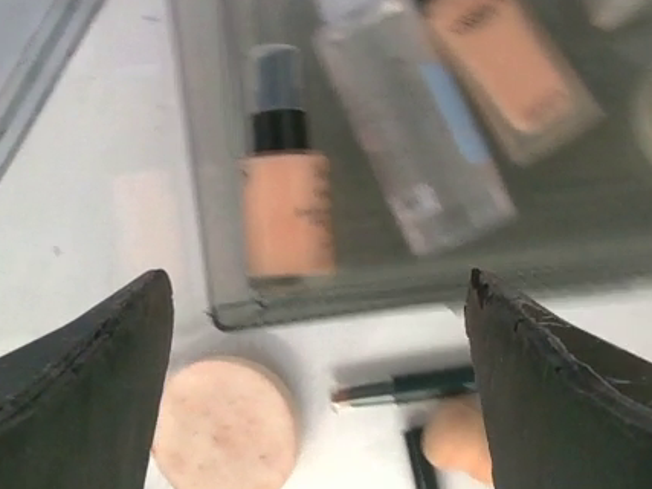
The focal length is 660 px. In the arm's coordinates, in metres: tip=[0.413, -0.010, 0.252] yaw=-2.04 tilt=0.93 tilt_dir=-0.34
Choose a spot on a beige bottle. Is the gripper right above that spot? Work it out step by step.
Beige bottle: pixel (283, 168)
Spot straight below the gripper: (393, 252)
Offset right in the picture ≈ -0.030 m
Offset up in the picture ≈ 0.035 m
Picture right, in the arm's axes = (cos(yaw), sin(yaw)) = (cos(-2.04), sin(-2.04)) = (-0.452, -0.892)
Picture up, in the arm's axes = (-sin(yaw), cos(yaw)) = (0.892, -0.452)
Move = offset right · picture right + offset up · picture up = -0.030 · (-0.452, -0.892) + 0.035 · (0.892, -0.452) = (0.045, 0.011) m
New position = tip + move = (0.413, -0.010) + (0.045, 0.011) = (0.458, 0.001) m
Length of the move = √(0.045² + 0.011²) = 0.046 m
Lined up (within 0.02 m)? 0.046 ≥ 0.02, so no
